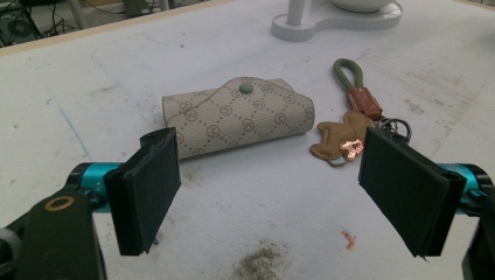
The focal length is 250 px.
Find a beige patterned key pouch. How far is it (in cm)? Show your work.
Location: (248, 112)
Edge pixels: (169, 126), (307, 96)
Size in pixels = √((307 − 169)² + (126 − 96)²) = 141 px
Actual size ≈ 10.3 cm
Depth = focal length × actual size ÷ size in pixels = 250 × 10.3 ÷ 141 = 18.3 cm
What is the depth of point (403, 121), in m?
0.218
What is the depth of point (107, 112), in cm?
21.6
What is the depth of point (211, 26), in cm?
35.1
